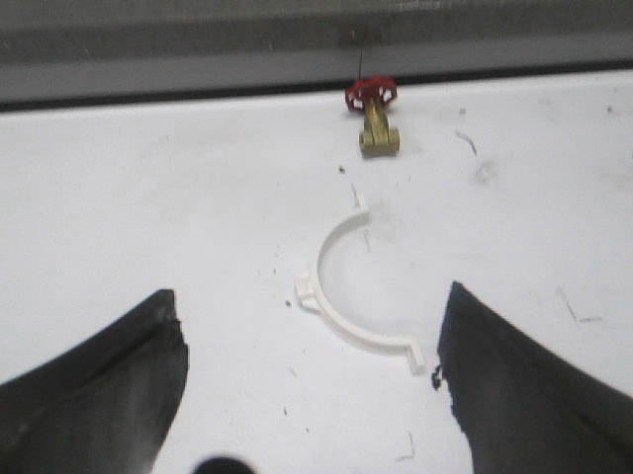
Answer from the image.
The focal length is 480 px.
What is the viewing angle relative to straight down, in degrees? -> 35°
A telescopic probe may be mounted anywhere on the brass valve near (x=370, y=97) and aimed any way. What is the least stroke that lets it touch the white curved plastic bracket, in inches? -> 2 inches
